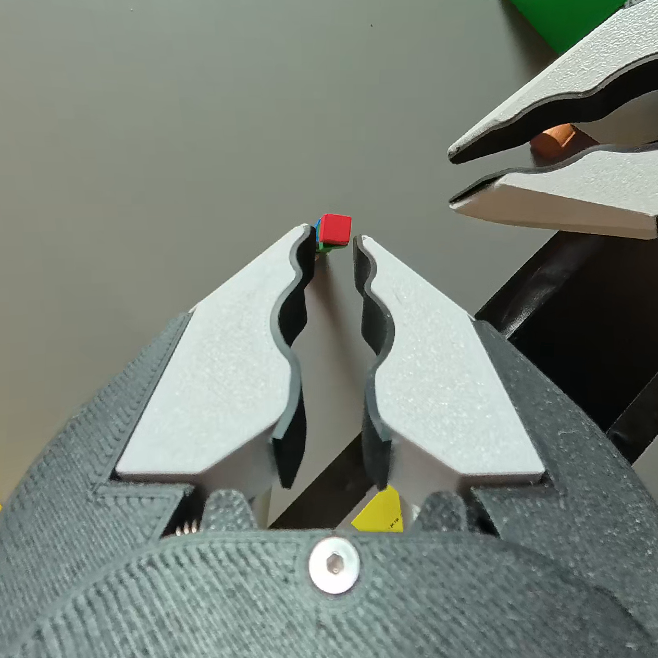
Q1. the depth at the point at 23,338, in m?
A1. 0.196

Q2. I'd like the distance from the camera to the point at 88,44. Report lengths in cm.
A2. 18.8

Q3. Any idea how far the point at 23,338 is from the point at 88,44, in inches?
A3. 5.6

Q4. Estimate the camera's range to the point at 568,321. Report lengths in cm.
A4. 23.3

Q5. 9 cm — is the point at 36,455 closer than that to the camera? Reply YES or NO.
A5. NO.

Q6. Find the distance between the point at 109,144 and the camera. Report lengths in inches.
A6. 7.6

